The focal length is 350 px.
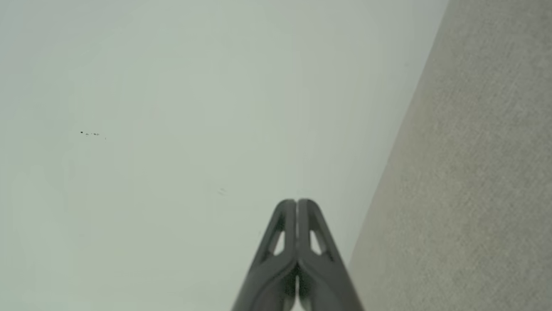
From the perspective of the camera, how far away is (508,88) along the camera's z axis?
21.6 centimetres

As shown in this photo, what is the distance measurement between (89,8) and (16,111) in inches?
10.30

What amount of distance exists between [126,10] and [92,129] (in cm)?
23.8

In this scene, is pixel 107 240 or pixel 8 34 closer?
pixel 8 34

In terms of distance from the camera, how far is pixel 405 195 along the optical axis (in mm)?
351

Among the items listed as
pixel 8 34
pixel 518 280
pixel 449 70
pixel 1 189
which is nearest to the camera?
pixel 518 280

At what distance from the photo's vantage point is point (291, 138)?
646mm

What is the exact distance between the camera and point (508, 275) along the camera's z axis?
18.5cm

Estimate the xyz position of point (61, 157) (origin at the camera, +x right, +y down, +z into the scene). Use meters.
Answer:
(-0.430, 0.005, 0.712)

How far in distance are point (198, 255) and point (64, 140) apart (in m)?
0.38

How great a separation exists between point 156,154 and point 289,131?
0.867ft

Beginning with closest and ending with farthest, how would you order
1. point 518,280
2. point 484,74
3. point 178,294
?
point 518,280, point 484,74, point 178,294

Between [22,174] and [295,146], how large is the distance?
0.55 metres

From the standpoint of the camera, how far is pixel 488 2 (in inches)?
10.35

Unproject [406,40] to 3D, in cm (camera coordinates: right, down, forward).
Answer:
(20.2, -17.9, 54.3)

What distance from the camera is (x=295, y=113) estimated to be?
0.62 meters

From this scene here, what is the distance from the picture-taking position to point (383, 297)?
0.36 metres

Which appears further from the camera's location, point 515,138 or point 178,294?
point 178,294

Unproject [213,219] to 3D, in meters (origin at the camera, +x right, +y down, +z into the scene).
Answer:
(-0.140, 0.141, 0.764)

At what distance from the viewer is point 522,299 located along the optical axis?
0.564 ft

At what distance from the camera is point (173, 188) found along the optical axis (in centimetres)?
72.9

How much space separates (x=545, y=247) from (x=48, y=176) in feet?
2.76

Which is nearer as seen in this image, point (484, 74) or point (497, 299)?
point (497, 299)
